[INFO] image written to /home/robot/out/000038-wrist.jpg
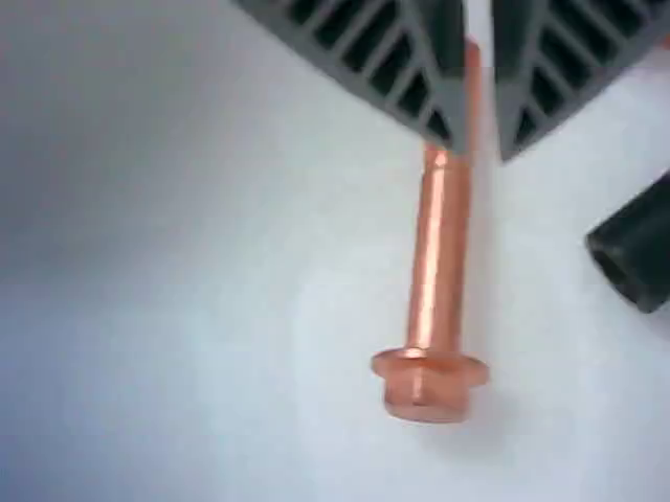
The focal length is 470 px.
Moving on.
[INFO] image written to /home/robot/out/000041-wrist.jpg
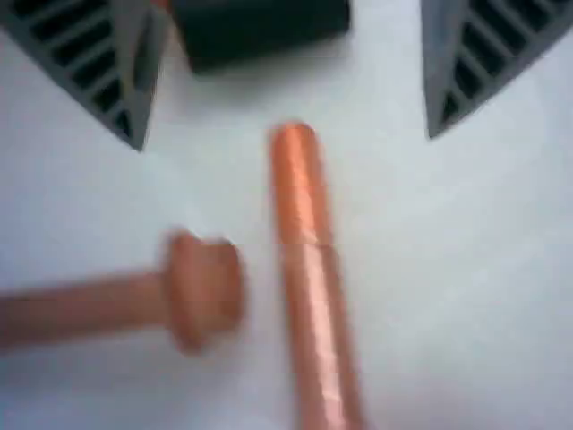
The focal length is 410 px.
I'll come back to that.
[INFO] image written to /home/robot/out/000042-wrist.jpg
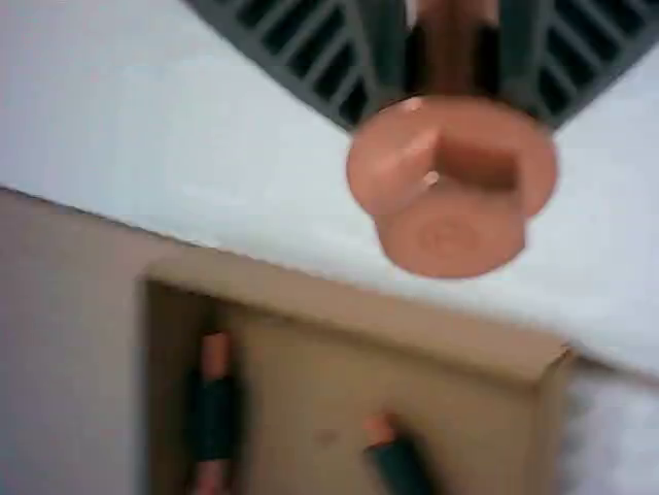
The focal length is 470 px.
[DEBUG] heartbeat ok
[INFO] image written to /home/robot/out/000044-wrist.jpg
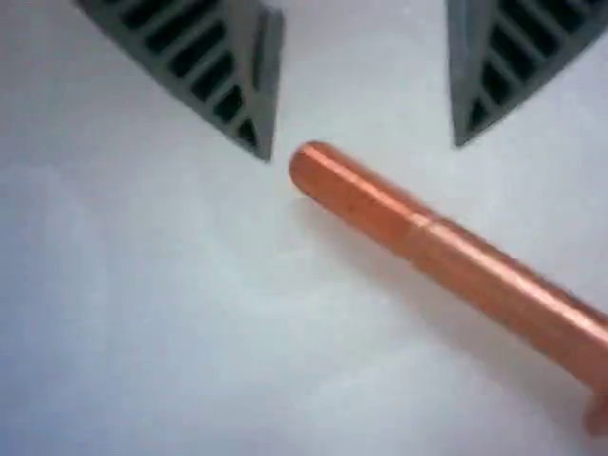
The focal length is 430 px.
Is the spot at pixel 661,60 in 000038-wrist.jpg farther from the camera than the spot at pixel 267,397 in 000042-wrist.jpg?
No
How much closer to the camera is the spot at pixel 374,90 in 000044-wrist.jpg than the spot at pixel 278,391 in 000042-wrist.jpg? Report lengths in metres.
0.165 metres
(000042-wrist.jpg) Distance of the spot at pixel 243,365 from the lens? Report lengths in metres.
0.302 metres
